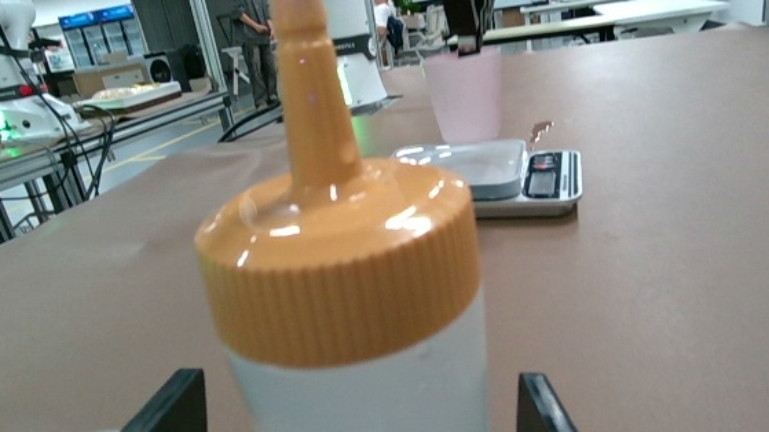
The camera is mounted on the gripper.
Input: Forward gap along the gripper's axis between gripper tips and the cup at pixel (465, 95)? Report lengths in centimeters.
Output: Roughly 39.1 cm.
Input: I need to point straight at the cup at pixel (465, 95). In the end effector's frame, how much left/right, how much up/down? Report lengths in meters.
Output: Go 0.080 m right and 0.110 m up.
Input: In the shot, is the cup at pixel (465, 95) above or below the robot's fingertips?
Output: The cup at pixel (465, 95) appears above the robot's fingertips in the shot.
